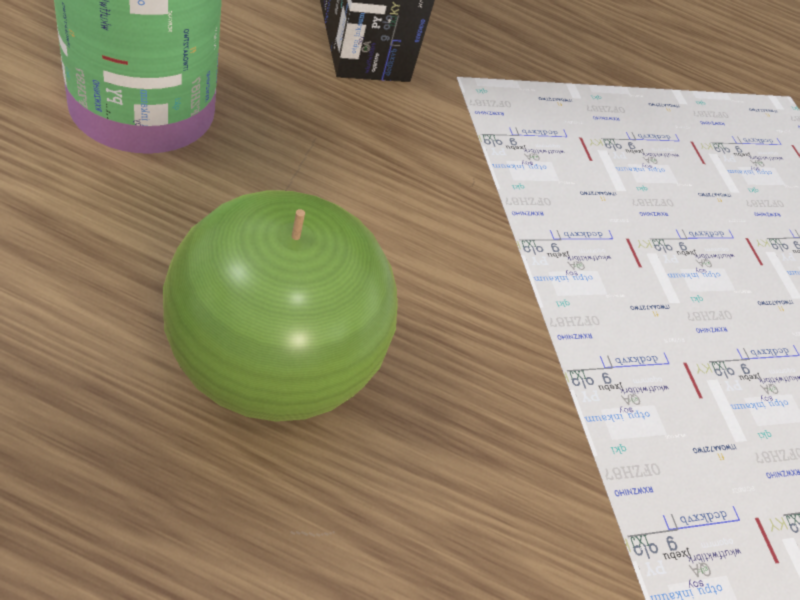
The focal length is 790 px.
How far do you reckon the spot at pixel <762, 522> is from the spot at pixel <625, 465> (centimetres)? Round it.
5
What distance separates the spot at pixel <591, 327> from the spot at pixel <548, 317> (centimetres)? Round it.
2
what is distance of the spot at pixel <625, 465> to the camera
In centimetres, please. Round it.
29
What's the range from the camera to the spot at pixel <762, 522> (centimetres)? Round it.
29
How far does the spot at pixel <357, 396> lie from the point of view of this shot (centimetres)? Round it.
28
what depth is the spot at pixel <591, 327> at
In centimetres, please. Round it.
32
For this image, is the camera closer to the spot at pixel <736, 97> or not, when compared with the spot at pixel <548, 317>? True or false?
False.
Camera-to-spot at pixel <415, 264> range (centimetres)? Round it.
32
